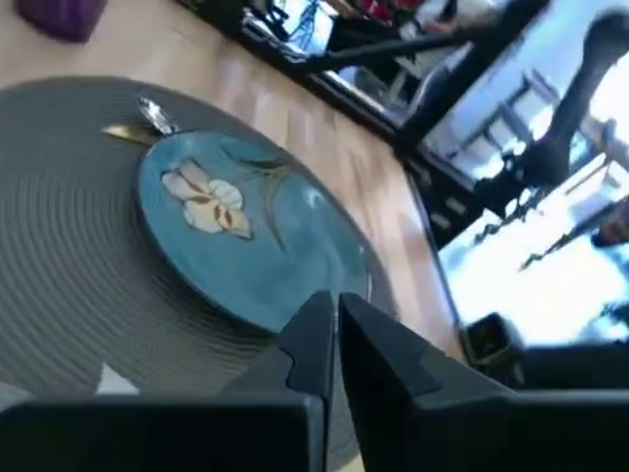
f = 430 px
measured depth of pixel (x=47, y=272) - 0.229 m
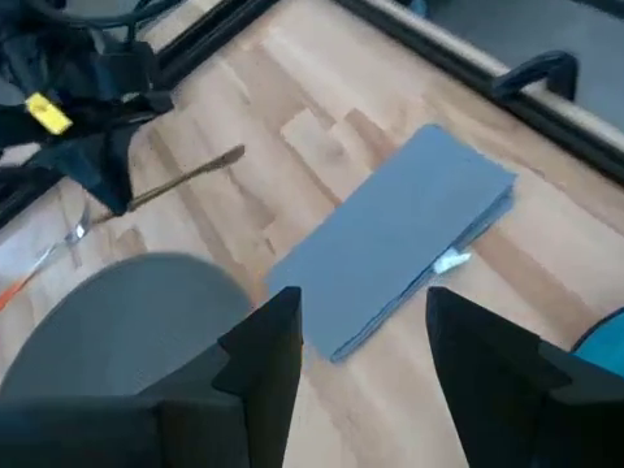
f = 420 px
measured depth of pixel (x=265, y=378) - 0.066 m
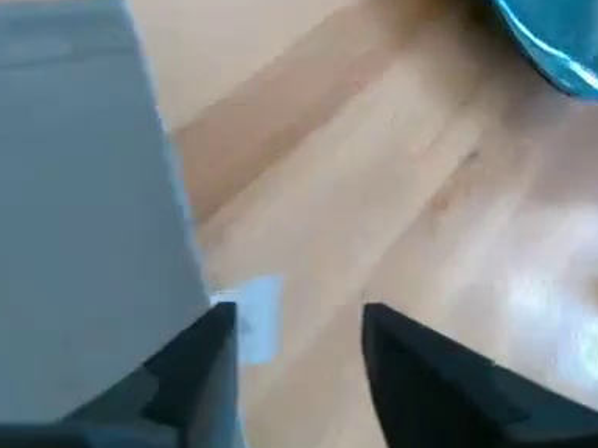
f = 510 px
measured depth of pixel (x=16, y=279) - 0.121 m
